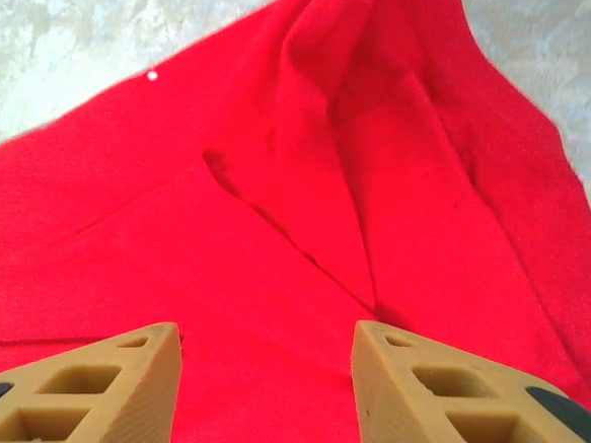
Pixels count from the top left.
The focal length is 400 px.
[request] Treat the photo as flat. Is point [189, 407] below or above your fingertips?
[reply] below
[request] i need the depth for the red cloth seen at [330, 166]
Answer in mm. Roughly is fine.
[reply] 235
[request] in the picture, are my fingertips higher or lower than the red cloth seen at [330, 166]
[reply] lower
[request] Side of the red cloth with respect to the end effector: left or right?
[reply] right
